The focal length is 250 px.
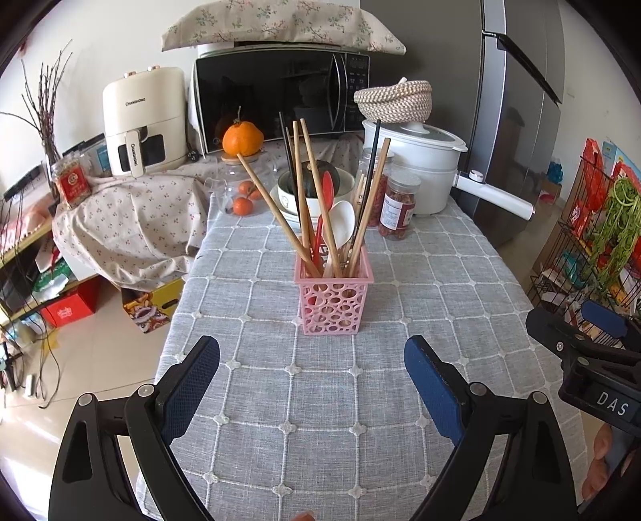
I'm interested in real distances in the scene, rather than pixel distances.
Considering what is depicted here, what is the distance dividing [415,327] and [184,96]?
73.2 centimetres

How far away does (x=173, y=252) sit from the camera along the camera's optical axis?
601mm

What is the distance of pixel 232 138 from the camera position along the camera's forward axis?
395 mm

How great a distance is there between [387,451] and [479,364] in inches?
6.63

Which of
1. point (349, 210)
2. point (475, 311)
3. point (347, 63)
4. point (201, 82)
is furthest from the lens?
point (347, 63)

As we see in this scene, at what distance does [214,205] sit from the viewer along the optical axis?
54.6cm

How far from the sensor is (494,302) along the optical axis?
328mm

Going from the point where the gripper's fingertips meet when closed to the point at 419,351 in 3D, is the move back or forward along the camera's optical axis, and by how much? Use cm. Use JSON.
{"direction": "back", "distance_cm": 3.7}

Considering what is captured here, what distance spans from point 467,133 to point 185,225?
809 mm

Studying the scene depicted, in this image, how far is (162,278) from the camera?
601 mm

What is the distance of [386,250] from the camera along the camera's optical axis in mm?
427

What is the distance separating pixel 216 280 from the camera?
0.37 meters

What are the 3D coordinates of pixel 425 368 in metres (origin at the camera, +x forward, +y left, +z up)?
(0.086, -0.045, -0.040)

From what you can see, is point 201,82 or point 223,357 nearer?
point 223,357

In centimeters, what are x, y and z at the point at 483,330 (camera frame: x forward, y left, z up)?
(29.2, -25.0, -8.9)

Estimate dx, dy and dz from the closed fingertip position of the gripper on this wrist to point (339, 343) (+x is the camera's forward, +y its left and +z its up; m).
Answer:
(0.165, -0.033, -0.055)

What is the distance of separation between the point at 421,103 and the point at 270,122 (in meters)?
0.36

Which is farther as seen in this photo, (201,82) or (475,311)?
(201,82)

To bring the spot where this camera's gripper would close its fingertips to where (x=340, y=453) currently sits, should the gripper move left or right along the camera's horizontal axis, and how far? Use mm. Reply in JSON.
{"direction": "right", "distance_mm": 27}

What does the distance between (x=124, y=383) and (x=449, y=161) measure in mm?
997

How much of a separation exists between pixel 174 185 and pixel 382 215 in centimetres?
48.2

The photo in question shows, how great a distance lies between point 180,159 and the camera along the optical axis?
0.53m

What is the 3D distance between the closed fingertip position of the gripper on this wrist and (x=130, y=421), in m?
0.10

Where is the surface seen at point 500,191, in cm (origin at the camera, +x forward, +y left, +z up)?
(41.3, -42.0, 17.8)

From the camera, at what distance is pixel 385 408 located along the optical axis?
0.23 metres

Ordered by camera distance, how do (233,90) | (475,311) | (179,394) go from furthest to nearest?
(233,90)
(475,311)
(179,394)

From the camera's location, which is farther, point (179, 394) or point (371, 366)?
point (371, 366)
